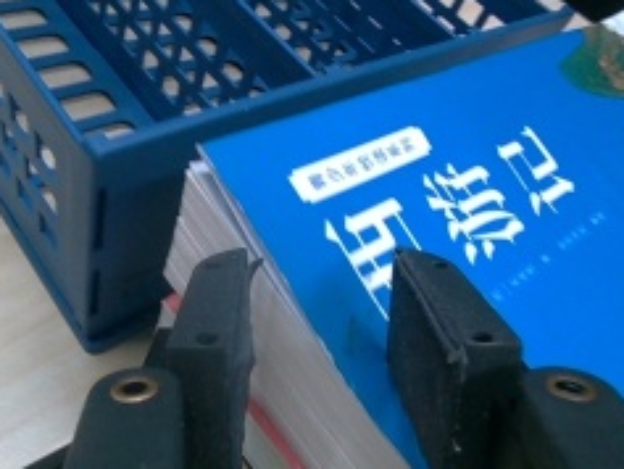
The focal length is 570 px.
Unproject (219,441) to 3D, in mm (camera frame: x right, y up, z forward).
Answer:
(-12, -26, 70)

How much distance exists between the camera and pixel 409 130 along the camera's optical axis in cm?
15.3

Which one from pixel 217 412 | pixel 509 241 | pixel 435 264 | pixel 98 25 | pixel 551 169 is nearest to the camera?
pixel 217 412

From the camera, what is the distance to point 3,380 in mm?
181

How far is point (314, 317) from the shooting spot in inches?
3.81

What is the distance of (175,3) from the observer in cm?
22.9

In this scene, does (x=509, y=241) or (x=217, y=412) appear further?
(x=509, y=241)

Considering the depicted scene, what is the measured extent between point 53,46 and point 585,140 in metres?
0.25

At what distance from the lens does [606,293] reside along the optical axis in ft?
0.48

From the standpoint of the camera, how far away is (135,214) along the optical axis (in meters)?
0.16

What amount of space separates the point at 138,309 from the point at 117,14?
145 millimetres

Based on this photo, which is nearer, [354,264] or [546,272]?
[354,264]

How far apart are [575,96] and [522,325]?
113mm

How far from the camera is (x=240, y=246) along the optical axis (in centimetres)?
10.6

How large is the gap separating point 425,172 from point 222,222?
59 millimetres

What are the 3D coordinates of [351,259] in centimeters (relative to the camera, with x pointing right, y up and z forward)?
(0.7, -0.5, 10.9)

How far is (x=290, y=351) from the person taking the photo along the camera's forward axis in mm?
101

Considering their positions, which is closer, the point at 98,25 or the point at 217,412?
the point at 217,412

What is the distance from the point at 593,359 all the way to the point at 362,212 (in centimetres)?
5.9

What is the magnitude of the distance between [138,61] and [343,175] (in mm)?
180

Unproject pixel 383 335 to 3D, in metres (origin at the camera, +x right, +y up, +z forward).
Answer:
(0.012, -0.018, 0.101)

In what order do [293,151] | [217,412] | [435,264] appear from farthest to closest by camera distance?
1. [293,151]
2. [435,264]
3. [217,412]

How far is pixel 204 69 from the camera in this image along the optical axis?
9.06 inches
